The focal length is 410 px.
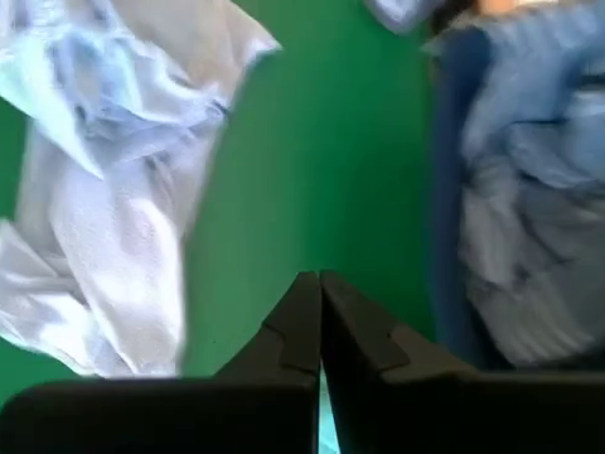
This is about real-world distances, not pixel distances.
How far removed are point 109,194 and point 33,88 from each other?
4.78 inches

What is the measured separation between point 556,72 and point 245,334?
387 millimetres

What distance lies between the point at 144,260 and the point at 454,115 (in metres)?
0.334

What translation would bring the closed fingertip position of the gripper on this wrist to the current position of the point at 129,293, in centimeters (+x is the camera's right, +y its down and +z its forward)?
(-17.9, 4.8, 29.1)

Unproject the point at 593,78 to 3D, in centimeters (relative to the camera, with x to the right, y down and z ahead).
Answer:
(24.8, -12.7, 36.4)

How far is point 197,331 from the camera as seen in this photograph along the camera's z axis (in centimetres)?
42.4

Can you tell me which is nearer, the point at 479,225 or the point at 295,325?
the point at 295,325

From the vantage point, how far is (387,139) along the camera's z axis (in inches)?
21.75

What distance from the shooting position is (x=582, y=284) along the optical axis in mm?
480

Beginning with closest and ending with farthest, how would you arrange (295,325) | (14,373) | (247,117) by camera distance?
(295,325)
(14,373)
(247,117)

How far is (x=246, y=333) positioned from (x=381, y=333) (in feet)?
1.271

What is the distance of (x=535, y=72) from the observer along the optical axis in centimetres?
37.2

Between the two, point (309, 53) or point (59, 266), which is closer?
point (59, 266)

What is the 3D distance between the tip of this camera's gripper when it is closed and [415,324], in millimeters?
435

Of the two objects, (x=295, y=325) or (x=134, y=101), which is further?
(x=134, y=101)

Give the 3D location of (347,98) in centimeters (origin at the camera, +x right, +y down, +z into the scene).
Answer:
(5.8, -16.9, 54.4)

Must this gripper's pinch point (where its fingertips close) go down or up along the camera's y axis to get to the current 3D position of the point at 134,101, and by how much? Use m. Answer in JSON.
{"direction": "up", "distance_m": 0.148}

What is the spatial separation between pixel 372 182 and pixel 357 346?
0.475m

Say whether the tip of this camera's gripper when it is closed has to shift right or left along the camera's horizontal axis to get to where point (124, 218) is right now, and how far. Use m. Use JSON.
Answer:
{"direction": "left", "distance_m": 0.187}

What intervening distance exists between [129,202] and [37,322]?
5.69 inches

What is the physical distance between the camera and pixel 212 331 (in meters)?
0.429

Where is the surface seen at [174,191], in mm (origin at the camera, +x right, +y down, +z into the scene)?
(-140, -39, 437)

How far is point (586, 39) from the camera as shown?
34.2cm

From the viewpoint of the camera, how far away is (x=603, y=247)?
1.540 ft

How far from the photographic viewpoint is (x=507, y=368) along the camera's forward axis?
496mm

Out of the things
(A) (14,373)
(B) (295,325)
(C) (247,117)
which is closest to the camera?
(B) (295,325)

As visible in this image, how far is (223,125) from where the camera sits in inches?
18.83
